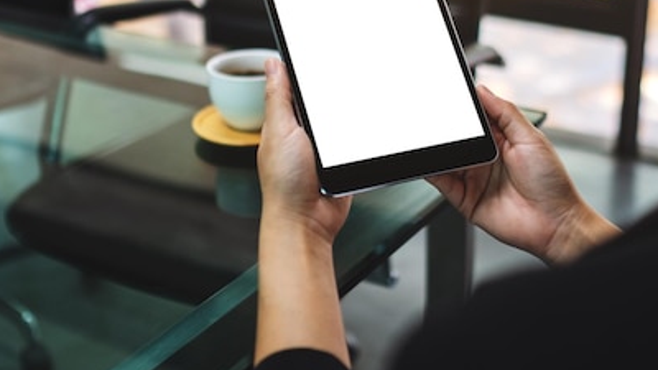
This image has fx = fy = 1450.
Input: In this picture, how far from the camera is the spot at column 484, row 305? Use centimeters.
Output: 77.3 cm
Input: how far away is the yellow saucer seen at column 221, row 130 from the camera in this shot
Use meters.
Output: 1.235 m
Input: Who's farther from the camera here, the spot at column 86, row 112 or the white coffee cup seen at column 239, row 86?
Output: the spot at column 86, row 112
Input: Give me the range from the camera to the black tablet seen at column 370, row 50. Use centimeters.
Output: 106.2 cm
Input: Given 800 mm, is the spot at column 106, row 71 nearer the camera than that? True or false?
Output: false
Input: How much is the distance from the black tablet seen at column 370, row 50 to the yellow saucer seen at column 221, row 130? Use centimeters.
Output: 22.4 cm
